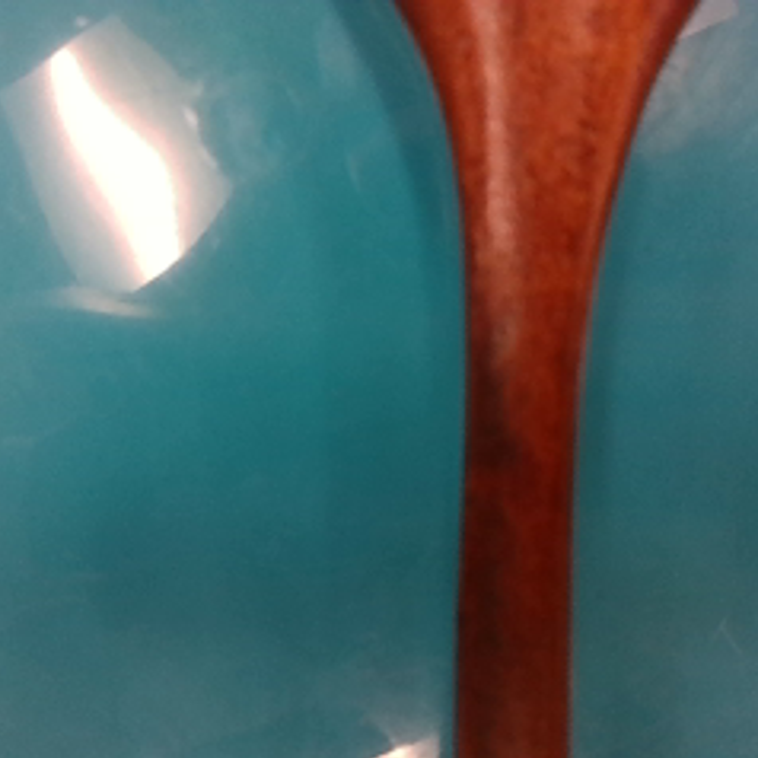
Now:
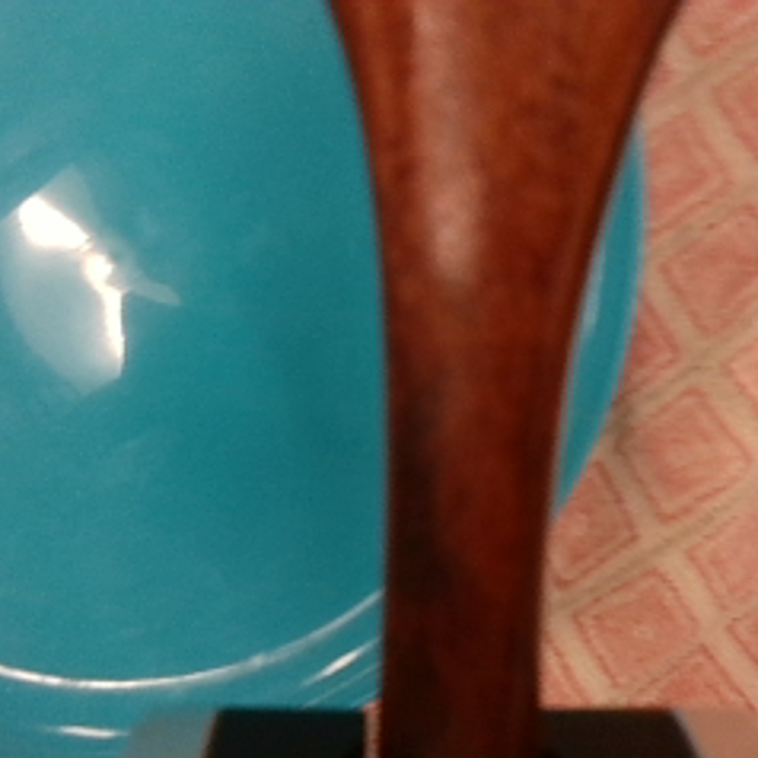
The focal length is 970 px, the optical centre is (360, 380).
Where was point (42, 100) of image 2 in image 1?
out of view
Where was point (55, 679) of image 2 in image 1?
out of view
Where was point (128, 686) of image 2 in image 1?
out of view
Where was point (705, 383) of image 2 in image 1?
out of view
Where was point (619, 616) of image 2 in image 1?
out of view
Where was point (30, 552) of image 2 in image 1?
[22, 647]
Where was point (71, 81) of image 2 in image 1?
out of view
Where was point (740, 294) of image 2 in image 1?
out of view
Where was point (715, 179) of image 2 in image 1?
out of view
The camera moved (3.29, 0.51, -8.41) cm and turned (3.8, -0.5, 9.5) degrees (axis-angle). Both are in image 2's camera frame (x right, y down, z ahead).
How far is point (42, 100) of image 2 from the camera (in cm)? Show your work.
Match in image 1: out of view, so can't triangulate
Depth by eye ≈ 16.7 cm
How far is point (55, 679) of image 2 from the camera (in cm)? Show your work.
Match in image 1: out of view, so can't triangulate
Depth by eye ≈ 17.4 cm
